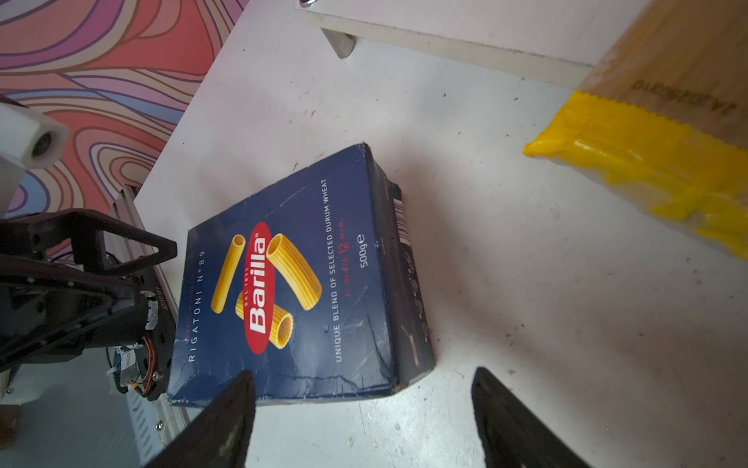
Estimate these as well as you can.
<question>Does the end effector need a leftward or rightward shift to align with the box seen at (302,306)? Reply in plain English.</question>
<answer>Relative to the end effector, the box seen at (302,306) falls on the left.</answer>
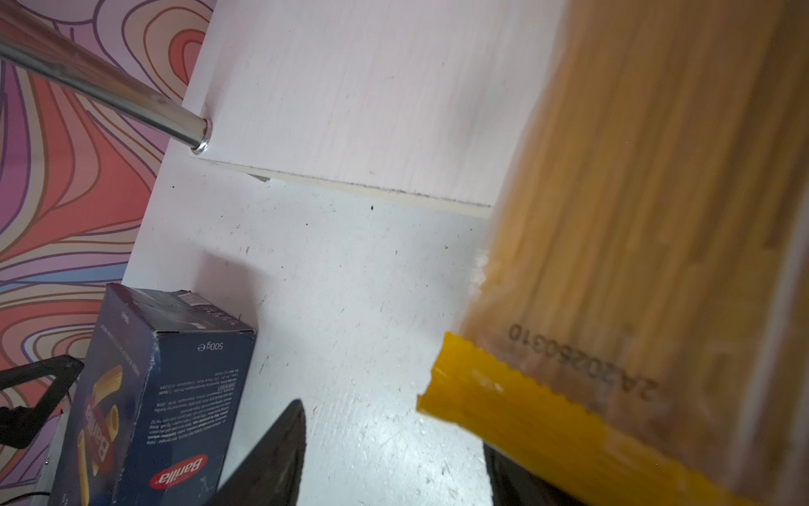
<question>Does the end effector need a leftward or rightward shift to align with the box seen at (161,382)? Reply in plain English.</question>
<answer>Relative to the end effector, the box seen at (161,382) falls on the left.</answer>
